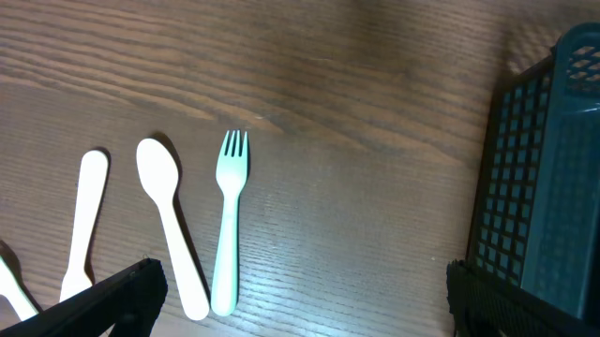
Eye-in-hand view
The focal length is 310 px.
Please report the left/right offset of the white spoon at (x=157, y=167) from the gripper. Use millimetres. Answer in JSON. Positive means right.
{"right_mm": -123}

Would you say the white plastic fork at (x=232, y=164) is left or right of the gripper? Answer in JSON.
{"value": "left"}

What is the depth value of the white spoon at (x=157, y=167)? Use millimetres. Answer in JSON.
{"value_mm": 259}

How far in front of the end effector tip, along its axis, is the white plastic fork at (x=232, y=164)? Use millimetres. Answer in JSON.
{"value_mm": 161}

